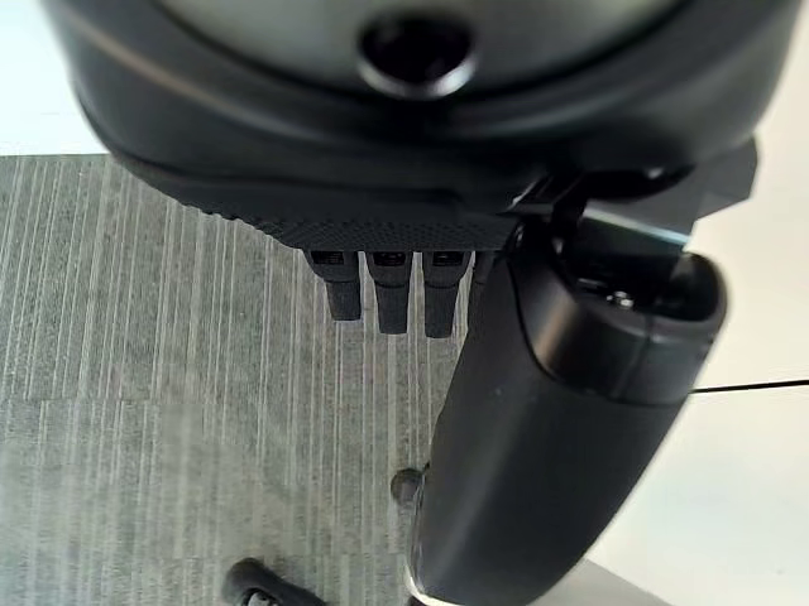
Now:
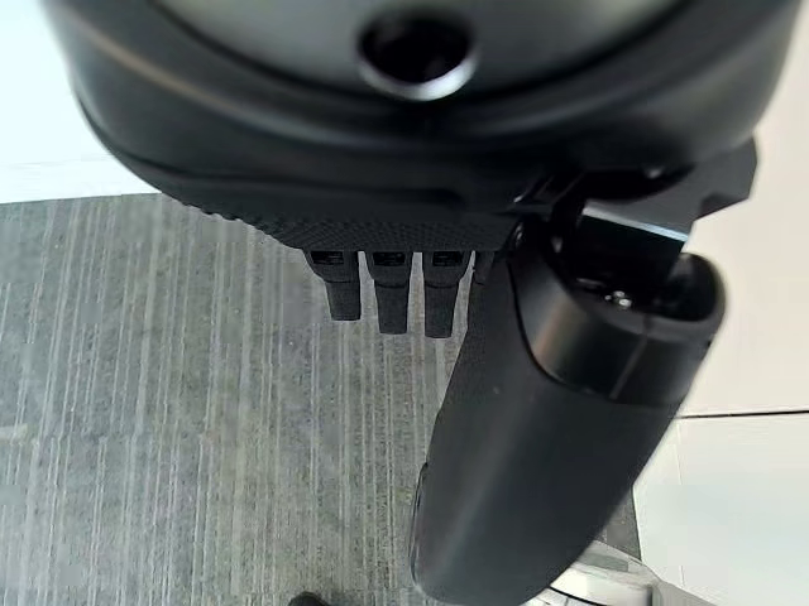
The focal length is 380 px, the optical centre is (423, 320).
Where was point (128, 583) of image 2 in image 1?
[69, 546]
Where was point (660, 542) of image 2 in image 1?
hidden
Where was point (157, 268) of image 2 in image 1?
[104, 231]
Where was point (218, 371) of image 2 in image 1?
[164, 339]
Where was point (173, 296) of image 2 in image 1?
[120, 260]
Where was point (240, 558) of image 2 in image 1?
[184, 524]
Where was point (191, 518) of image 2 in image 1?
[134, 484]
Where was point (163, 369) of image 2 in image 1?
[108, 335]
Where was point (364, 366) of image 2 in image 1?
[315, 340]
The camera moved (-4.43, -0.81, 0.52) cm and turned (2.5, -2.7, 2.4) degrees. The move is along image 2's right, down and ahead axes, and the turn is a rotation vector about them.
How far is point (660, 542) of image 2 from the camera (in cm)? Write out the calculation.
Match in image 1: hidden, so can't triangulate
Depth ≈ 47.3 cm
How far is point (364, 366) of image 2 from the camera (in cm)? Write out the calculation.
Match in image 1: (315, 340)
Lens distortion: small
Without the rotation = (315, 340) rotated by (-2.5, 2.7, -2.4) degrees = (335, 360)
Disparity in x = 335 - 364 = -29 px
Pixels from centre = 335 - 423 = -88 px
Depth = (focal length * move right - pixels from centre * move ahead) / disparity = (380 * (-4.43) - (-88) * 0.52) / (-29) = (-1683.4 - (-45.76)) / (-29) = -1637.64 / (-29) = 56.5 cm
